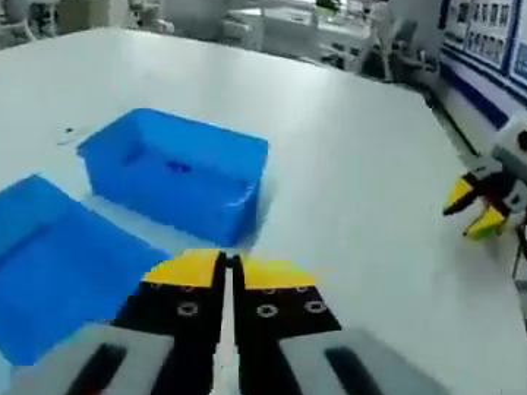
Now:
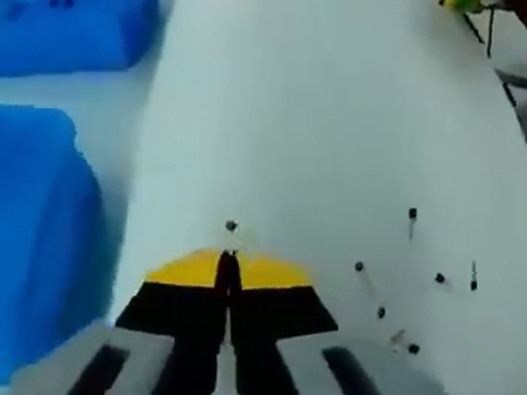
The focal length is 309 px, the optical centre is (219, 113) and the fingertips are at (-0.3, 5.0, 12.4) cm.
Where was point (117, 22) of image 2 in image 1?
[226, 210]
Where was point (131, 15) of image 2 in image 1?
[237, 208]
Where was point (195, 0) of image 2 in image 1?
[283, 206]
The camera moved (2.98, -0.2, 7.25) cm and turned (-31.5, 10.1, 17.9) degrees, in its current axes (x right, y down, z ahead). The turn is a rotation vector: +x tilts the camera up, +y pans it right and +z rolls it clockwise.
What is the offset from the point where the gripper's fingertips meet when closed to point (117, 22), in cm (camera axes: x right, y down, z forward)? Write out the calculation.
Match in image 1: (226, 210)
Lens distortion: too large to triangulate
Depth ≈ 16.6 cm
Right of the camera ≈ -5.9 cm
Down from the camera ≈ -5.3 cm
Offset = (right, down, depth) − fingertips = (-5.9, -5.3, 16.6) − (-0.3, 5.0, 12.4) = (-5.6, -10.3, 4.2) cm
Is that point where the fingertips would close? no
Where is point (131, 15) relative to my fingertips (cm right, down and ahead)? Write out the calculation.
Match in image 1: (237, 208)
Lens distortion: too large to triangulate
Depth ≈ 17.8 cm
Right of the camera ≈ -5.5 cm
Down from the camera ≈ -6.1 cm
Offset = (right, down, depth) − fingertips = (-5.5, -6.1, 17.8) − (-0.3, 5.0, 12.4) = (-5.2, -11.1, 5.4) cm
Is that point where the fingertips would close? no
